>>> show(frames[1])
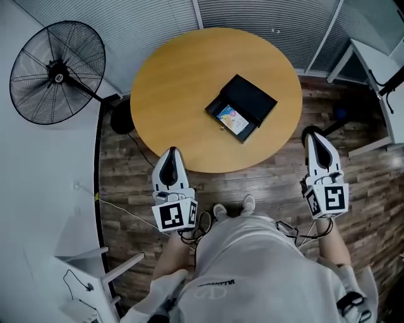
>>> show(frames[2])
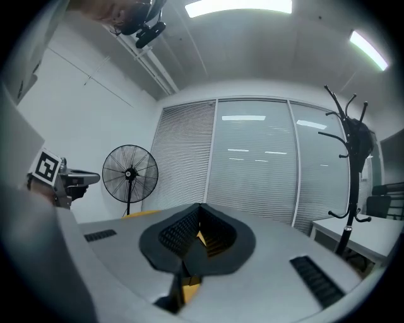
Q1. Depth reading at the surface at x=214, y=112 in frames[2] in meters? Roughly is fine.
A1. Approx. 1.3 meters

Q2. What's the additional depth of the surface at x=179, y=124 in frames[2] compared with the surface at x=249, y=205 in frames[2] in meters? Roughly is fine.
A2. Approx. 0.6 meters

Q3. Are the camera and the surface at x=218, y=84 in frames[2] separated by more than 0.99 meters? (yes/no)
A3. Yes

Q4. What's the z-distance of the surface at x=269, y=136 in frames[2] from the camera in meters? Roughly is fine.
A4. Approx. 1.0 meters

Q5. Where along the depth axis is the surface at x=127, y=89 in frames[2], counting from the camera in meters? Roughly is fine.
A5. Approx. 1.2 meters

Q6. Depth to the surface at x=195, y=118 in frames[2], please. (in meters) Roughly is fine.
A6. Approx. 1.4 meters

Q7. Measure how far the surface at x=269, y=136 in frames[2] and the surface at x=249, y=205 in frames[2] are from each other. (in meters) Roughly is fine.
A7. Approx. 0.8 meters

